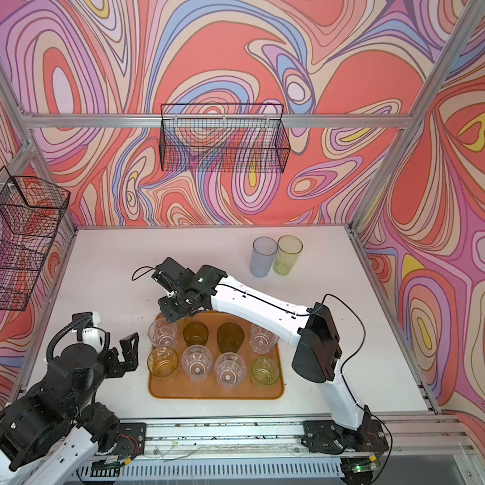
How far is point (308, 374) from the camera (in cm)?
54.3
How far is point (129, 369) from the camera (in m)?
0.610
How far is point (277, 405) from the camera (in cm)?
81.0
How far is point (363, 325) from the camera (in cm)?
54.7
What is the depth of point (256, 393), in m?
0.821
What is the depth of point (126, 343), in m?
0.598
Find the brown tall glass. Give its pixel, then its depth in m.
(230, 335), 0.856 m
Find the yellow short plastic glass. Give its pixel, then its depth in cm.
(162, 361), 87.0 cm
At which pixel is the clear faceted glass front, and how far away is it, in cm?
(197, 360), 87.0 cm
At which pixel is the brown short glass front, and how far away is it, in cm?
(194, 332), 85.8 cm
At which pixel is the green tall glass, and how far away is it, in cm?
(289, 247), 98.3 cm
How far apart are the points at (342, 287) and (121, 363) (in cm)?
81.3
